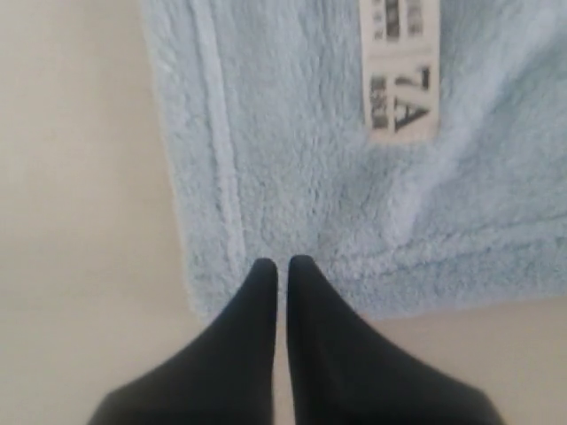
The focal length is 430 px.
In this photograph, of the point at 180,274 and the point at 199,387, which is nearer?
the point at 199,387

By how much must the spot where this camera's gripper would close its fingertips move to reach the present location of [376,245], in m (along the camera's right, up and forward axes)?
(0.029, 0.015, 0.021)

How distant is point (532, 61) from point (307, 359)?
0.10 metres

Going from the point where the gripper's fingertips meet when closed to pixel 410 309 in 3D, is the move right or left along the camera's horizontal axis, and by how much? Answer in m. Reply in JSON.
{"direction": "right", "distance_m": 0.042}

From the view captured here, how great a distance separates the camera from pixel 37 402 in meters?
0.19

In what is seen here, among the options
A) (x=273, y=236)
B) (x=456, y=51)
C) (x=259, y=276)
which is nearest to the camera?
(x=259, y=276)

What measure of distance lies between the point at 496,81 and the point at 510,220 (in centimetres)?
4.2

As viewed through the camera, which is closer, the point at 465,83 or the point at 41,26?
the point at 465,83

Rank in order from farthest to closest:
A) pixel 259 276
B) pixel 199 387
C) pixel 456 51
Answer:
pixel 456 51 > pixel 259 276 > pixel 199 387

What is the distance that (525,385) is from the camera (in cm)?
14.6

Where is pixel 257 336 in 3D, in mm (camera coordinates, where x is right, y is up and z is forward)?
(-4, -25, 76)

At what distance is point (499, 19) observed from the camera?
0.12 meters

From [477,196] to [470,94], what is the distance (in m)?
0.03

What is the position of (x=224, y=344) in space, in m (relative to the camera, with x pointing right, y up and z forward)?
(-0.009, -0.025, 0.072)

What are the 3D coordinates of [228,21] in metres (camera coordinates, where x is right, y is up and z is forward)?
(-0.016, 0.053, 0.135)

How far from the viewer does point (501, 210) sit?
0.440 feet

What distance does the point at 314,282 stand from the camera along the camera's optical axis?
9.9 cm

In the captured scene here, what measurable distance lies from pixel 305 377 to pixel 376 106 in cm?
8.2

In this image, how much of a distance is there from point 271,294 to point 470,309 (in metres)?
0.08

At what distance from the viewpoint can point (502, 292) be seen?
140 mm

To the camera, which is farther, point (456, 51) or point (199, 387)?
point (456, 51)

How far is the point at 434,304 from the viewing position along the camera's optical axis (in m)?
0.15

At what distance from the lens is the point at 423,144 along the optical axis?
130 mm

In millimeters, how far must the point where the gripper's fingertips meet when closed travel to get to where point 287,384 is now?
60

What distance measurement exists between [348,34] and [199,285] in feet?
0.33

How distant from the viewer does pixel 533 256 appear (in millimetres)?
135

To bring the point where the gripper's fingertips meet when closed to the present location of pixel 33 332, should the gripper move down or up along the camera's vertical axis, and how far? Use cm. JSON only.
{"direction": "down", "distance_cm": 2.5}
